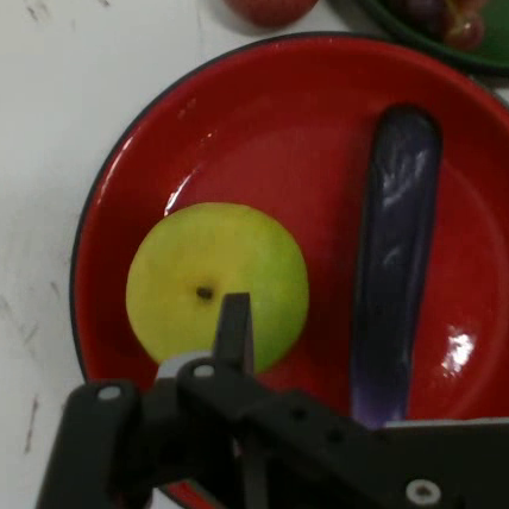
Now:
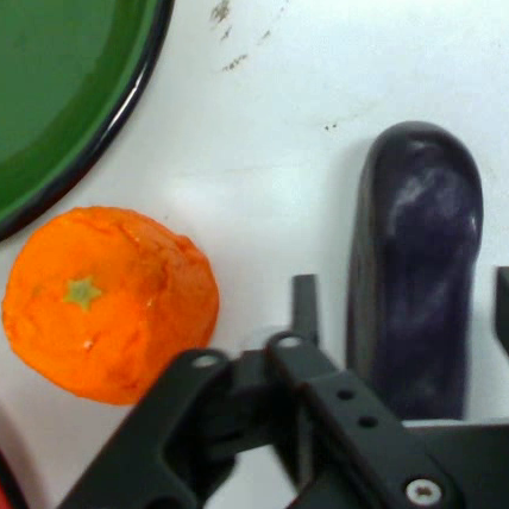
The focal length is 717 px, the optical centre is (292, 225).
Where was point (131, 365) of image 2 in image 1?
out of view
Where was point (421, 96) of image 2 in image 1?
out of view
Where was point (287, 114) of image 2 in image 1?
out of view
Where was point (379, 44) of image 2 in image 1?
out of view
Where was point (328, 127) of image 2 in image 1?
out of view
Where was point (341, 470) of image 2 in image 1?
on the gripper
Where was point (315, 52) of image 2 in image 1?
out of view
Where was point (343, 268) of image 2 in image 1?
out of view
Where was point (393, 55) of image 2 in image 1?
out of view
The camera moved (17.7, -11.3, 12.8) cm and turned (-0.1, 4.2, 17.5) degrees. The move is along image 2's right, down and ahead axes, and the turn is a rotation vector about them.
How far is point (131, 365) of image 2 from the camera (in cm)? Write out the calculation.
Match in image 1: out of view, so can't triangulate
Depth ≈ 20.3 cm
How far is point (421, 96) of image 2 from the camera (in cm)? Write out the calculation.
Match in image 1: out of view, so can't triangulate
Depth ≈ 25.0 cm
